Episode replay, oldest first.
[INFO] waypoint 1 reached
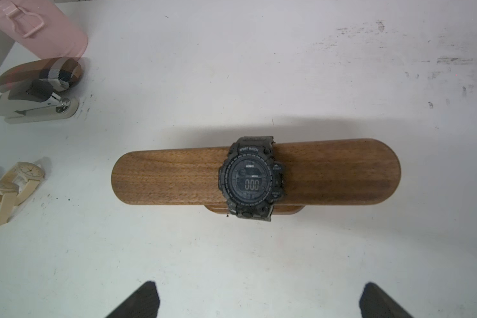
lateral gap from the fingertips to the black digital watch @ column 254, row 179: Left 0.2 cm
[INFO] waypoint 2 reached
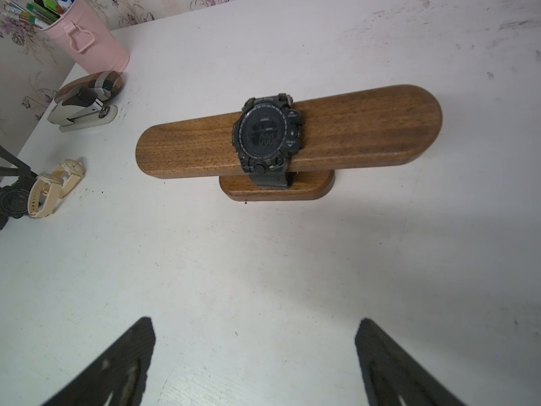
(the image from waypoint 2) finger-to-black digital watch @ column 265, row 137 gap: 12.1 cm
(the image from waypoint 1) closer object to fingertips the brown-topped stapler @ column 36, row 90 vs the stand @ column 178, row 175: The stand
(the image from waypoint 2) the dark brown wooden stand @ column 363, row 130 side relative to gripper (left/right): Right
